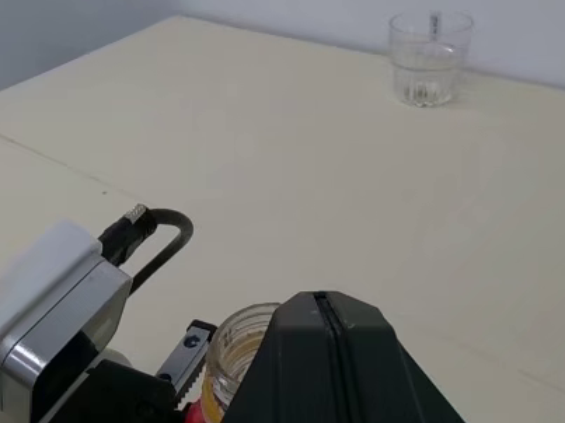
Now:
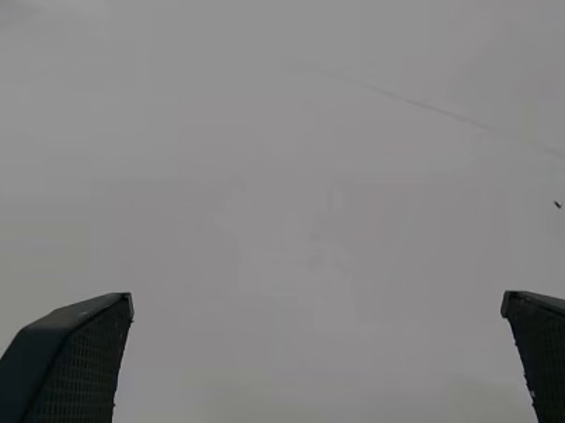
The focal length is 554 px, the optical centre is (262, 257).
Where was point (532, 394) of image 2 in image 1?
on the gripper
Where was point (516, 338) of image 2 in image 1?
on the gripper
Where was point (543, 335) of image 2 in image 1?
on the gripper
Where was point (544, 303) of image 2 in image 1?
on the gripper
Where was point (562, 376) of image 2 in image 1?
on the gripper
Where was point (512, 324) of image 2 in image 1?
on the gripper
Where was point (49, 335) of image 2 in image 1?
on the gripper
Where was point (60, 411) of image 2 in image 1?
on the gripper
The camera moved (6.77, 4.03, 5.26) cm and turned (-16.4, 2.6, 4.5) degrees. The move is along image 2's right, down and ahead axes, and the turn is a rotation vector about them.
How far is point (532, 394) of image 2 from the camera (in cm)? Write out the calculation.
In image 1: it moves with the camera, so can't triangulate
Depth ≈ 9.3 cm
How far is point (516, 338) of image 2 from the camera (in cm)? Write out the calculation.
In image 1: it moves with the camera, so can't triangulate
Depth ≈ 9.8 cm
